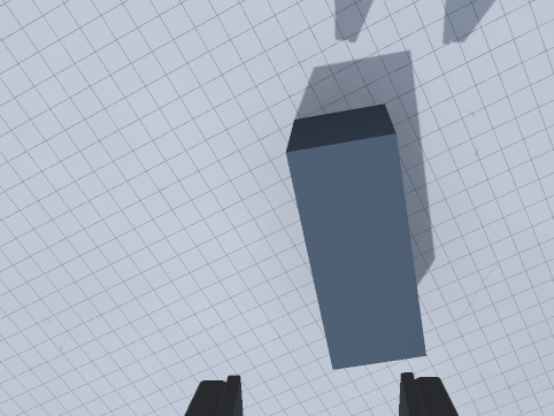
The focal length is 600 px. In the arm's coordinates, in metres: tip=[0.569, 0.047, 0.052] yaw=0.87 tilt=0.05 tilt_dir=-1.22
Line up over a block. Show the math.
Block: pixel (358, 235)
Going straight down, the gripper lands at: (326, 222)
Error right in the picture ~ 0.009 m
Error up in the picture ~ -0.004 m
Picture right, in the arm's axes = (cos(yaw), sin(yaw)) = (cos(0.87), sin(0.87)) = (0.645, 0.764)
Picture up, in the arm's axes = (-sin(yaw), cos(yaw)) = (-0.764, 0.645)
Move = error right * picture right + error up * picture up = 0.009 * (0.645, 0.764) + (-0.004) * (-0.764, 0.645) = (0.009, 0.004) m
Goal = tip + move = (0.569, 0.047) + (0.009, 0.004) = (0.578, 0.051) m
Distance to move = sqrt(0.009**2 + 0.004**2) = 0.010 m
Lined up already (within 0.02 m)? 0.010 < 0.02, so yes
